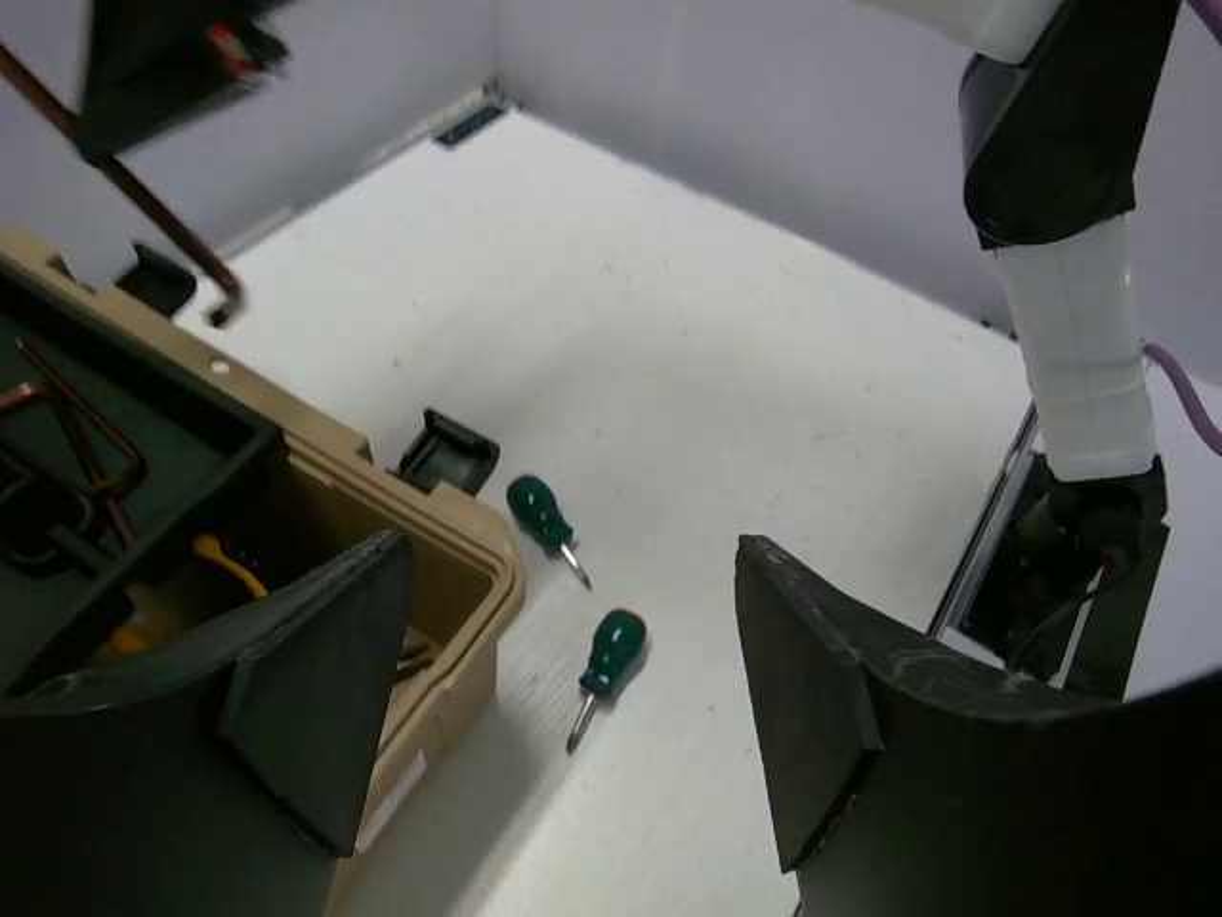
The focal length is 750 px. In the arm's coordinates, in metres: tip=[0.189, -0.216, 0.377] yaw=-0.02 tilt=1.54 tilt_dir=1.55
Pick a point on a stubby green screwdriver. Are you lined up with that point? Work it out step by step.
Stubby green screwdriver: pixel (531, 501)
Spot straight below the gripper: (536, 869)
Offset right in the image ≈ -0.017 m
Offset up in the image ≈ 0.238 m
Image right, in the arm's axes = (cos(yaw), sin(yaw)) = (cos(-0.02), sin(-0.02)) = (1.000, -0.020)
Image up, in the arm's axes = (-sin(yaw), cos(yaw)) = (0.020, 1.000)
Move = offset right × image right + offset up × image up = -0.017 × (1.000, -0.020) + 0.238 × (0.020, 1.000) = (-0.012, 0.238) m
Goal = tip + move = (0.189, -0.216) + (-0.012, 0.238) = (0.177, 0.022) m
Distance to move = √((-0.012)² + 0.238²) = 0.238 m
Lined up (within 0.02 m)? 0.238 ≥ 0.02, so no
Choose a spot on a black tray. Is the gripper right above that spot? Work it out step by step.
Black tray: pixel (205, 444)
Spot straight below the gripper: (536, 869)
Offset right in the image ≈ -0.206 m
Offset up in the image ≈ 0.195 m
Image right, in the arm's axes = (cos(yaw), sin(yaw)) = (cos(-0.02), sin(-0.02)) = (1.000, -0.020)
Image up, in the arm's axes = (-sin(yaw), cos(yaw)) = (0.020, 1.000)
Move = offset right × image right + offset up × image up = -0.206 × (1.000, -0.020) + 0.195 × (0.020, 1.000) = (-0.202, 0.199) m
Goal = tip + move = (0.189, -0.216) + (-0.202, 0.199) = (-0.013, -0.017) m
Distance to move = √((-0.202)² + 0.199²) = 0.284 m
Lined up (within 0.02 m)? 0.284 ≥ 0.02, so no
